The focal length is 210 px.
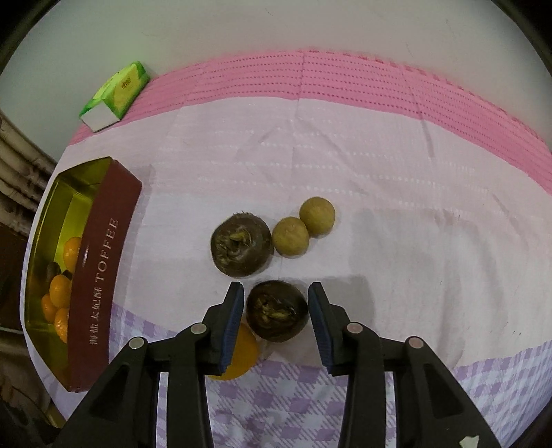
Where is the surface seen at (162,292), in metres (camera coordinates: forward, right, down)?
(0.143, -0.087, 0.045)

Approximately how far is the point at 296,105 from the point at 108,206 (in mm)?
206

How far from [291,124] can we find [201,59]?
0.873 ft

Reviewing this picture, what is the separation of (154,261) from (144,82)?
0.39 meters

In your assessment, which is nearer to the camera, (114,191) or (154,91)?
(114,191)

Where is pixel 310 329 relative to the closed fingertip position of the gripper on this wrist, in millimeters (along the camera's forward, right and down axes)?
(-7, 21, 24)

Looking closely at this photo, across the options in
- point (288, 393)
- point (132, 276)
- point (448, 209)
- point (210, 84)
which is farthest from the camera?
point (210, 84)

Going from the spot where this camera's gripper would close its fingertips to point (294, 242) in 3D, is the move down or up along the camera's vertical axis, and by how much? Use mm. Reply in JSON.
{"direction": "up", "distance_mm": 31}

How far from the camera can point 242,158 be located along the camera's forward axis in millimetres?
173

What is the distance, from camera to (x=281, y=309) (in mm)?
107

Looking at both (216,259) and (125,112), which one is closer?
(216,259)

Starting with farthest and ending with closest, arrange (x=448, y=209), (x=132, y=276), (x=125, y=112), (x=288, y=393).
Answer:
(x=125, y=112) > (x=132, y=276) > (x=448, y=209) > (x=288, y=393)

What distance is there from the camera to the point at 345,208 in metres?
0.14

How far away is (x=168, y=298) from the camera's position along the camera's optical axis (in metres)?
0.14

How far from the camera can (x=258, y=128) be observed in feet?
0.60

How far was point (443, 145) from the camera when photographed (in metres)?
0.15

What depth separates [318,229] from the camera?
13.0cm

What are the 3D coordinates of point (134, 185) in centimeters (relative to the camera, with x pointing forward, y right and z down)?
(17.5, -14.0, -4.9)

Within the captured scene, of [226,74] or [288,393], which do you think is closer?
[288,393]

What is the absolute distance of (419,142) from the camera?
156mm

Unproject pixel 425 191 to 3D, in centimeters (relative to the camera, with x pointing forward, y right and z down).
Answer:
(13.9, 12.3, -3.5)

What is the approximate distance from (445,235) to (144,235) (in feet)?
0.83

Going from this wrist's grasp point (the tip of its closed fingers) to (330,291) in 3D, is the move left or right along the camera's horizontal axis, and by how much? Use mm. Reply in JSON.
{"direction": "right", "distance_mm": 34}

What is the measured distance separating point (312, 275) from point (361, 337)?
0.07m

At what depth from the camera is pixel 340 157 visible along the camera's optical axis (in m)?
0.16

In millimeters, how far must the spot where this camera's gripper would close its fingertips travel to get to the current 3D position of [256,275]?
19

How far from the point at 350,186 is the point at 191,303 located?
0.14m
